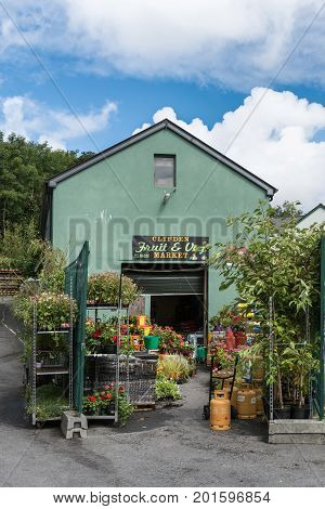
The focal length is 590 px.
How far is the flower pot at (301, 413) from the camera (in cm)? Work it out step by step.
Opposite edges: (291, 412), (309, 412)
Real size ≈ 27.9 cm
Apparent size = 309 - 291 = 18 px
Distance from the camera = focal length × real size / apparent size = 590 × 27.9 / 18 = 914.5 cm
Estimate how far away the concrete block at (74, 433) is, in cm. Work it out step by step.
Opposite edges: (62, 434), (87, 432)
Real size ≈ 37.1 cm
Apparent size = √((87 - 62)² + (434 - 432)²) = 25 px
Distance from the camera = focal length × real size / apparent size = 590 × 37.1 / 25 = 875.6 cm
